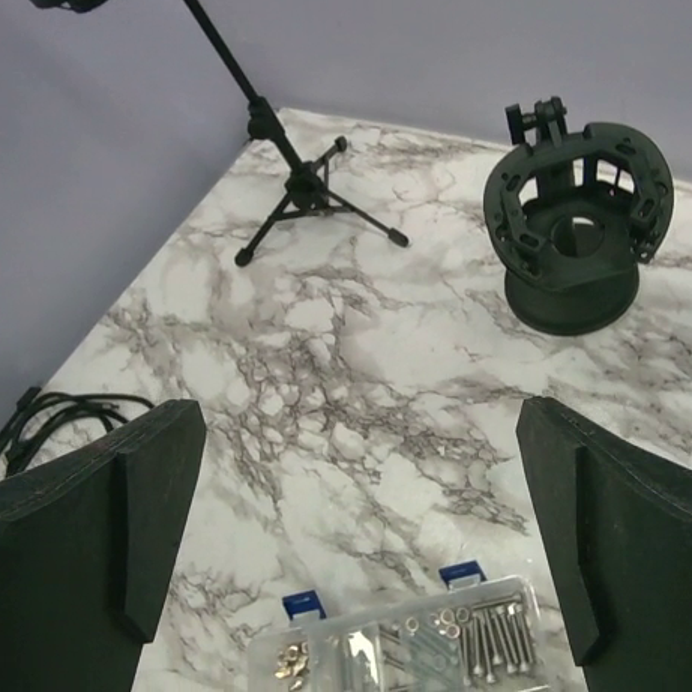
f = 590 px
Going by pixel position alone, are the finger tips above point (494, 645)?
yes
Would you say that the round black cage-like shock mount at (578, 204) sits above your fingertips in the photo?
yes
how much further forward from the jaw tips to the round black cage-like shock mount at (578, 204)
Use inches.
8.9
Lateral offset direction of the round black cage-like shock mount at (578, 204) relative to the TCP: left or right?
right
